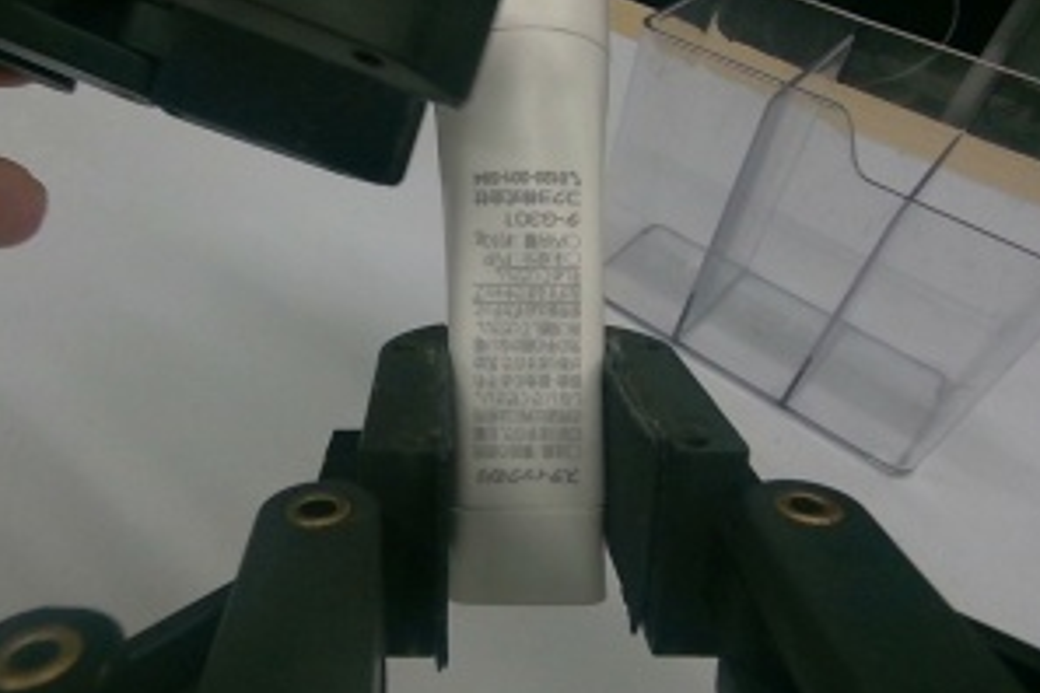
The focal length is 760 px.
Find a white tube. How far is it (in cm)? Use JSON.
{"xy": [520, 225], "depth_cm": 8.2}
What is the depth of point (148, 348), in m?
0.250
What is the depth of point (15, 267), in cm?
27.1
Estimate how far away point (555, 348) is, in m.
0.082
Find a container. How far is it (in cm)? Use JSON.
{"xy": [870, 225], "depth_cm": 19.9}
